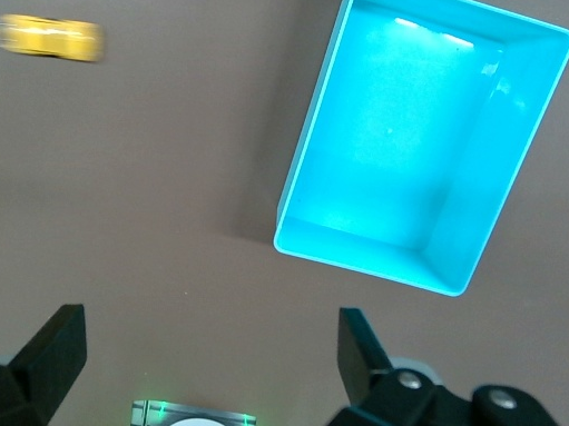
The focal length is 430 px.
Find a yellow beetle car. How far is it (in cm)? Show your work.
Location: (20, 33)
Edges: (45, 55), (49, 19)
Size in pixels = √((49 - 45)² + (55 - 19)²) = 36 px
True size ≈ 4.6 cm
Distance from the camera = focal length · true size / size in pixels = 430 · 4.6 / 36 = 54.9 cm
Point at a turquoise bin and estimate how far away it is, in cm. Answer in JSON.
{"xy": [435, 86], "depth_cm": 55.4}
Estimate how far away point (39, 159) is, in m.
0.582
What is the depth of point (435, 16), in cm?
50.8
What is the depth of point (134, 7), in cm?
53.6
